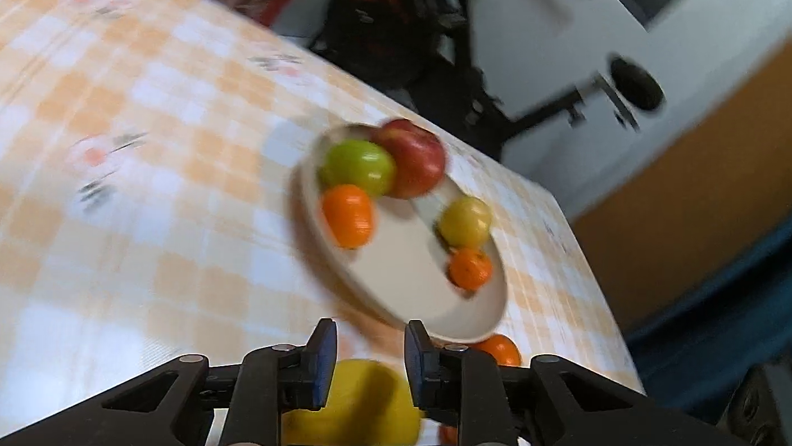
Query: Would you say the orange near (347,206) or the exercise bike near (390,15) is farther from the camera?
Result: the exercise bike
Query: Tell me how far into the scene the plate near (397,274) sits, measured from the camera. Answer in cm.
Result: approx. 29.5 centimeters
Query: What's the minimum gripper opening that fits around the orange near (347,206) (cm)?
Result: approx. 3.1 centimeters
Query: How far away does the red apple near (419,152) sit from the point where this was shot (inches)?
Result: approx. 12.2 inches
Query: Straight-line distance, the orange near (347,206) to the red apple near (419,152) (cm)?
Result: approx. 8.7 centimeters
